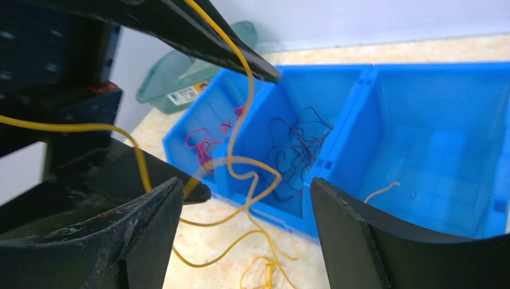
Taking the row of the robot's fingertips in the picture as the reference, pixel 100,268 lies below it.
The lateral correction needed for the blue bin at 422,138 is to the right.
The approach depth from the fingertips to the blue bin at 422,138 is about 169 mm.
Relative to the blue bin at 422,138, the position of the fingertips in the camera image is lower.
